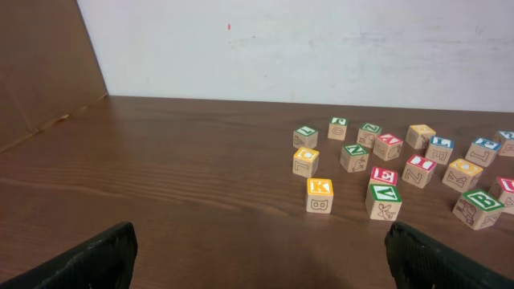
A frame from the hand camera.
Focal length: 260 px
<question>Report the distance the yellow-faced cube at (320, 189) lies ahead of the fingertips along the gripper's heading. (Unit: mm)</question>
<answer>187 mm more.</answer>
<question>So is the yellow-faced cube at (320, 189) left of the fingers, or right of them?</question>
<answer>Right, judging by the image.</answer>
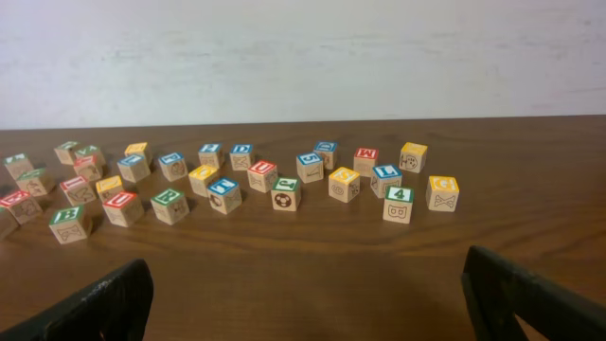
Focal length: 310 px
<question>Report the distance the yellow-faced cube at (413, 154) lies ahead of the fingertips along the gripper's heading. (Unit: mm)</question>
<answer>329 mm more.</answer>
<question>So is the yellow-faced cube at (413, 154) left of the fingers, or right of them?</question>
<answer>Right, judging by the image.</answer>
